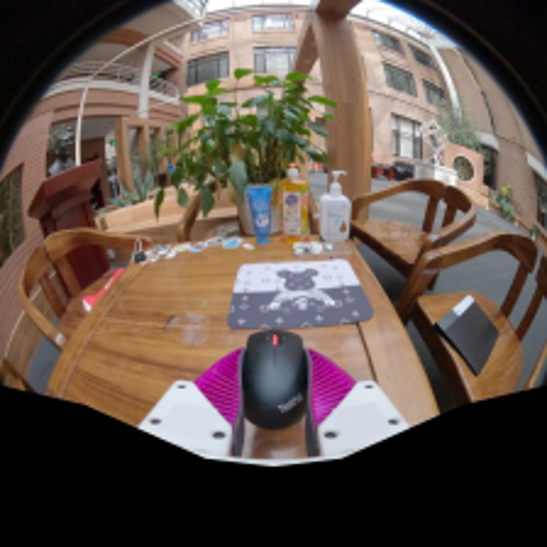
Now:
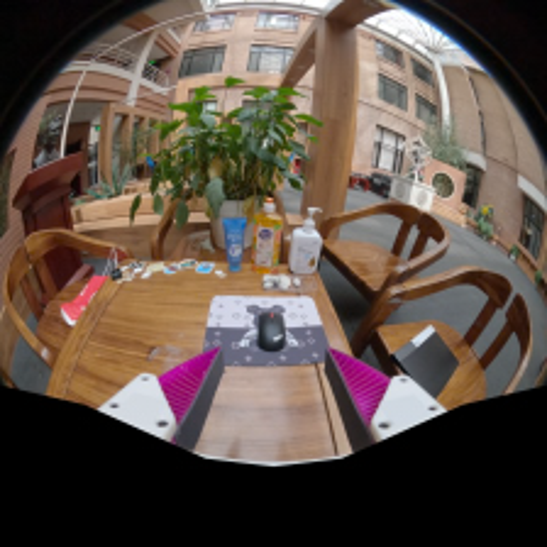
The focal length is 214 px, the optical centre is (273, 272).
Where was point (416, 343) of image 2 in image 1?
[458, 311]
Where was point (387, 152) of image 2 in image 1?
[405, 140]
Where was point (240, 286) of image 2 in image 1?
[269, 256]
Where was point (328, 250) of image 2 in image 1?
[359, 229]
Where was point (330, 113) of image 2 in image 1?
[343, 98]
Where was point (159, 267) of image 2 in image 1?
[185, 247]
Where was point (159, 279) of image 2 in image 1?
[184, 257]
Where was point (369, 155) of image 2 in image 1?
[389, 144]
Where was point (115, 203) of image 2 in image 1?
[140, 208]
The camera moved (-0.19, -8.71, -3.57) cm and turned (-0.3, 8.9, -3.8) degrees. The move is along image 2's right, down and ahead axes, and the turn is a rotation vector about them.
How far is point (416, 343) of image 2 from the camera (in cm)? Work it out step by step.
In image 1: (458, 311)
Lens distortion: too large to triangulate
Depth ≈ 60.4 cm
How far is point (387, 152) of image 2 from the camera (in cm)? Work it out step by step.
In image 1: (405, 140)
Lens distortion: too large to triangulate
Depth ≈ 584.9 cm
